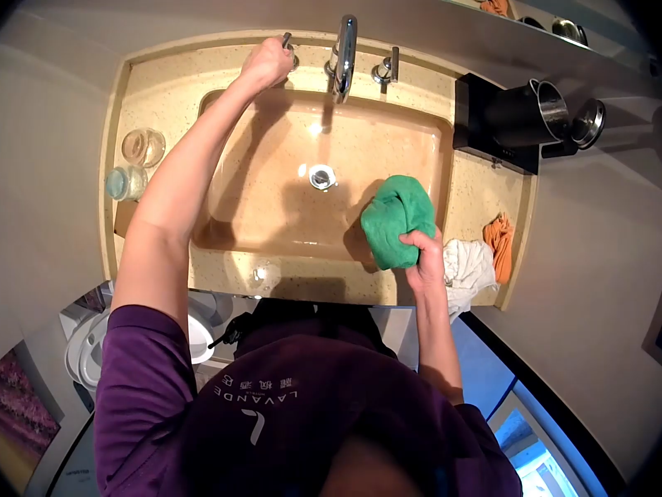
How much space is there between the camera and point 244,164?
1.890ft

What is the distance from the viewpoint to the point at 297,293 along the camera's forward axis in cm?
55.1

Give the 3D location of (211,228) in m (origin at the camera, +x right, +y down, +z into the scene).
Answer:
(-0.303, -0.052, 0.593)

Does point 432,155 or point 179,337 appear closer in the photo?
point 179,337

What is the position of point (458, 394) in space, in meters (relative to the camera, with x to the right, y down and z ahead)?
(0.229, 0.256, 0.353)

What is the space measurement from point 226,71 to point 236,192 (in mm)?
295

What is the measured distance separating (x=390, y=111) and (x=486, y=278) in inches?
18.75

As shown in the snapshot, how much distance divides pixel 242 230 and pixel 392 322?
1197mm

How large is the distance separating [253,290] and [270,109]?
1.407ft

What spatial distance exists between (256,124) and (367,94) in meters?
0.28

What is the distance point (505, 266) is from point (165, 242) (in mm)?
695

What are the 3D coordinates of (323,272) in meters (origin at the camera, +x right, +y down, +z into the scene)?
(-0.017, 0.052, 0.543)

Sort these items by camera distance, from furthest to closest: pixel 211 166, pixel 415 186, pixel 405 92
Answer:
pixel 405 92, pixel 415 186, pixel 211 166

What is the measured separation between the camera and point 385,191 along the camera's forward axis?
43.2cm

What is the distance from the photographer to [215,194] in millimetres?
586

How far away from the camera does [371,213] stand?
1.320 ft

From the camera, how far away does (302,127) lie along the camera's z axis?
0.56m

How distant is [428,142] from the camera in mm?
596

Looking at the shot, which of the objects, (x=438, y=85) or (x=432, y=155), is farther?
(x=432, y=155)

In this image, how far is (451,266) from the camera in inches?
21.49

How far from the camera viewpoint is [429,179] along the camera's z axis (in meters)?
0.61

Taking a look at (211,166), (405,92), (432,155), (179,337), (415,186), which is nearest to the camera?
(179,337)

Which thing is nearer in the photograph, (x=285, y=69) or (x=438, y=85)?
(x=285, y=69)
